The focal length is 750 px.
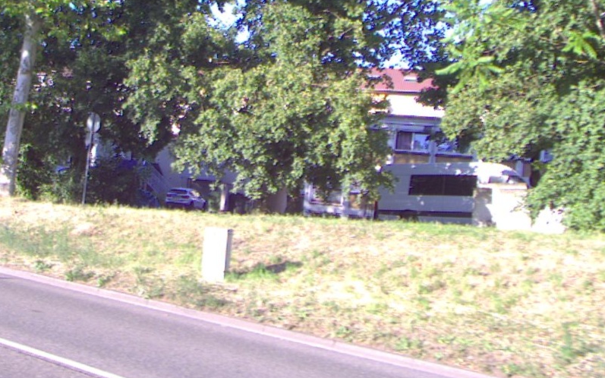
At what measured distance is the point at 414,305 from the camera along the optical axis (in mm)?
11117

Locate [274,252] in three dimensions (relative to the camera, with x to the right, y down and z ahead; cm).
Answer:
(-56, 115, 1411)

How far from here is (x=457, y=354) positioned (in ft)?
29.2

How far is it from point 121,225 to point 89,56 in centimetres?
1111

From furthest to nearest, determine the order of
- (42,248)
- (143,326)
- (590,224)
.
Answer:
(590,224) > (42,248) > (143,326)

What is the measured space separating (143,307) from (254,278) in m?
2.17

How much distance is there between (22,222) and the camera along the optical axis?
1496 centimetres

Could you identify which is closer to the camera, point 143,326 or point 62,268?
point 143,326

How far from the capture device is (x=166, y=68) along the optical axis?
809 inches

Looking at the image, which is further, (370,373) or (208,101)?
(208,101)

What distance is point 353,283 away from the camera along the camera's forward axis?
11.9m

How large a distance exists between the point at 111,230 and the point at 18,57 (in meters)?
11.4

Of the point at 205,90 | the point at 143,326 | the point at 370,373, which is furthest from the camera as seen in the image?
the point at 205,90

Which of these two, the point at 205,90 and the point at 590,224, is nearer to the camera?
the point at 590,224

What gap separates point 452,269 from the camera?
12714 mm

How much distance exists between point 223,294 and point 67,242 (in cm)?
545

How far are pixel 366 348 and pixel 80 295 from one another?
177 inches

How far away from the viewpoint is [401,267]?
1291cm

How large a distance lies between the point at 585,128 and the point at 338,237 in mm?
7569

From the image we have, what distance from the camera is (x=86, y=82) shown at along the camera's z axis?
24.0 m

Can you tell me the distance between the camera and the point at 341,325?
382 inches

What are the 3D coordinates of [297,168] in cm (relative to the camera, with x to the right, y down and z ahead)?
(-19, -57, 2165)

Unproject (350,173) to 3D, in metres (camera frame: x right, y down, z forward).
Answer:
(1.44, -0.47, 24.52)
